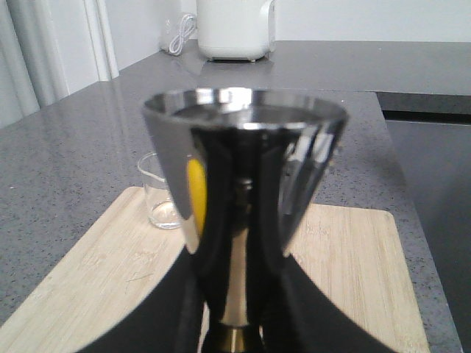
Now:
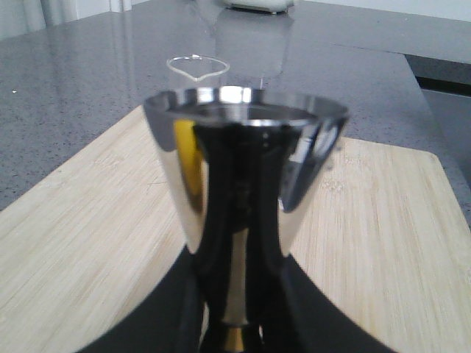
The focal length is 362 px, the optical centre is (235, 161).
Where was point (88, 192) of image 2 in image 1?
[74, 297]
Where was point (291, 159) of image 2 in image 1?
on the gripper
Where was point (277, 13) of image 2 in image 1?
[256, 61]
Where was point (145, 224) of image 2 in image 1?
hidden
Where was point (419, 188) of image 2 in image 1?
[371, 254]
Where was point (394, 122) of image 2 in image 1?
[360, 174]
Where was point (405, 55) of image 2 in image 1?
[377, 93]
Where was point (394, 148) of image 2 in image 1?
[353, 211]
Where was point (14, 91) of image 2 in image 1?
[11, 187]
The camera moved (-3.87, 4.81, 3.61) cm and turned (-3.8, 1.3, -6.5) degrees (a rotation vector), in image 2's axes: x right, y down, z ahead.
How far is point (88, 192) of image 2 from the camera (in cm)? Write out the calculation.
Match in image 1: (74, 297)
Lens distortion: small
With the camera's turn undone = (74, 297) rotated by (3.8, -1.3, 6.5) degrees = (55, 252)
Parallax in y = 252 − 192 = 60 px
Pixels from centre = 252 − 161 = 91 px
Depth = (focal length × move down − pixels from centre × move ahead) / parallax = (362 × 4.81 − 91 × 3.61) / 60 = (1741.22 − 328.51) / 60 = 1412.71 / 60 = 23.5 cm
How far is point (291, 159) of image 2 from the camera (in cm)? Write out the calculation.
Match in image 1: it moves with the camera, so can't triangulate
Depth ≈ 6.8 cm
